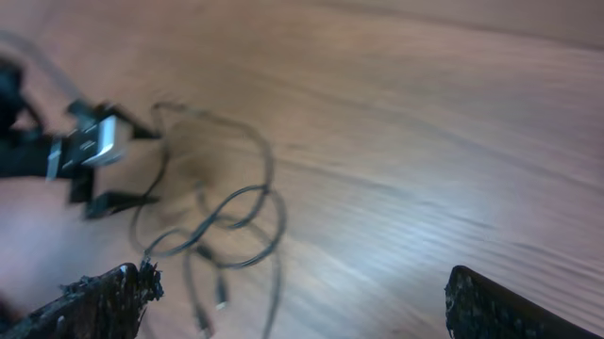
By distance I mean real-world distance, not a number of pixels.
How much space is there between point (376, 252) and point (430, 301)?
0.080 m

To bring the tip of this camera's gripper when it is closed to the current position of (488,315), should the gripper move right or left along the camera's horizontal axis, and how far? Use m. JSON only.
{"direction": "right", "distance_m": 0.047}

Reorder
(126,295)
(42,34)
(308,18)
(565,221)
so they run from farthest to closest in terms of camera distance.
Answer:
1. (42,34)
2. (308,18)
3. (565,221)
4. (126,295)

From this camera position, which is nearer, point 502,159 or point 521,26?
point 502,159

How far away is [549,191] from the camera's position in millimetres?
342

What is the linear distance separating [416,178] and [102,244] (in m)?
0.525

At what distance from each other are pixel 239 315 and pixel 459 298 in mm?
387

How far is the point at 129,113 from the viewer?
1.982ft

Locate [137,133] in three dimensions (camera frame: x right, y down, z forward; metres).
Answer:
(-0.227, -0.049, 0.426)

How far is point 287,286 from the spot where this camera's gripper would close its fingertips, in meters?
0.334

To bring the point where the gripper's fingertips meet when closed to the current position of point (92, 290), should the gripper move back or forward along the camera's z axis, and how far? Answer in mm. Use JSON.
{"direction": "back", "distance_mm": 23}

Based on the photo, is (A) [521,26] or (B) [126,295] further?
(A) [521,26]

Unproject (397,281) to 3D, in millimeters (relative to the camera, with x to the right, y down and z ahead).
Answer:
(118, 136, 365)

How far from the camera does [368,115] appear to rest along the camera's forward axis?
1.445ft

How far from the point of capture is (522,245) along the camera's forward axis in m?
0.336

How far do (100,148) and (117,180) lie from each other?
285 mm

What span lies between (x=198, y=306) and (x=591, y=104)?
56.3 centimetres

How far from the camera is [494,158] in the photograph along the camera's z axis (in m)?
0.370

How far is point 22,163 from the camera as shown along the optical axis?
1.054 ft

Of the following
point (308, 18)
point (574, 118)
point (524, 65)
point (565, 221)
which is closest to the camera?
point (565, 221)

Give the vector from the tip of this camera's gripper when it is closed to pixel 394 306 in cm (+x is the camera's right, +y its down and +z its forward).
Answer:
(11.3, 12.9, 26.3)

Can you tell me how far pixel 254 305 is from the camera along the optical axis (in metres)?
0.412

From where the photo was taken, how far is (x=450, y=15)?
44.1 cm

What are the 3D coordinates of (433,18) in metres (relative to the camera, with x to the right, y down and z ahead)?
(0.199, -0.223, 0.451)

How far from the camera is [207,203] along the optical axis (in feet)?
1.586

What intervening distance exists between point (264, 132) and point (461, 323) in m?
0.427

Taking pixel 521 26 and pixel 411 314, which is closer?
pixel 411 314
